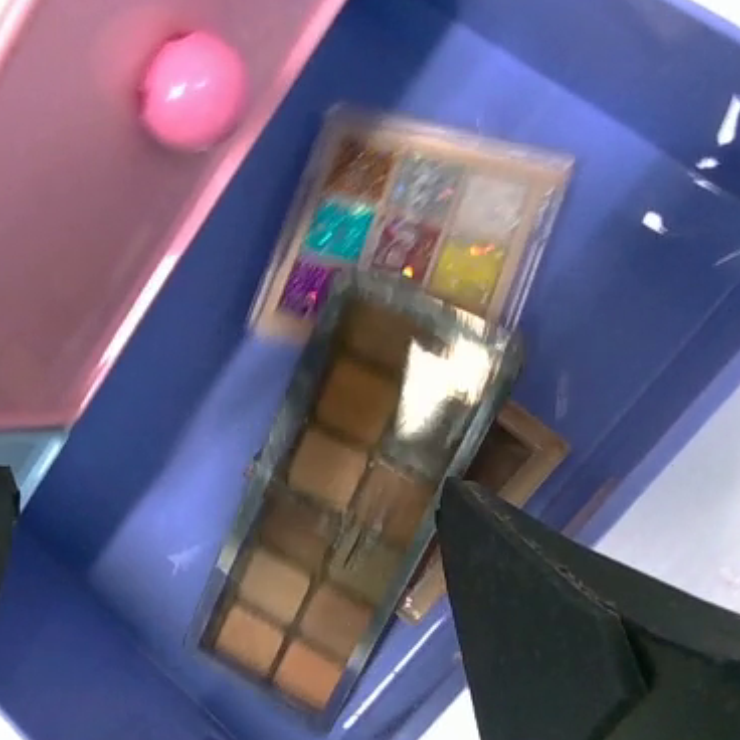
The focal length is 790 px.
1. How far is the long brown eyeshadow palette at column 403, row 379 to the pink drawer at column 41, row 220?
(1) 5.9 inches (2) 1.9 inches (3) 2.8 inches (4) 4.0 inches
(4) 4.0 inches
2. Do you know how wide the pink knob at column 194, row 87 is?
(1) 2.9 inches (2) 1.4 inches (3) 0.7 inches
(3) 0.7 inches
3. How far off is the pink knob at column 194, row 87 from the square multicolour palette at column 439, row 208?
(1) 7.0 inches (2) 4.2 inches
(2) 4.2 inches
